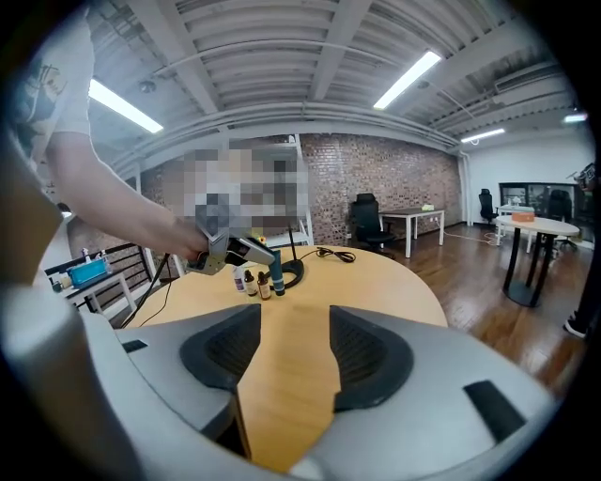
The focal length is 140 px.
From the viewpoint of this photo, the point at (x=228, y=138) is 2.12 meters away.
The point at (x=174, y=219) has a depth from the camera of 0.19 meters.
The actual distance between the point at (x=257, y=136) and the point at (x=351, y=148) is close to 1.80 meters.
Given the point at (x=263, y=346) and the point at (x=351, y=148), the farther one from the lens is the point at (x=351, y=148).
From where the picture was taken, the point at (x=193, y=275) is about 0.62 meters away.
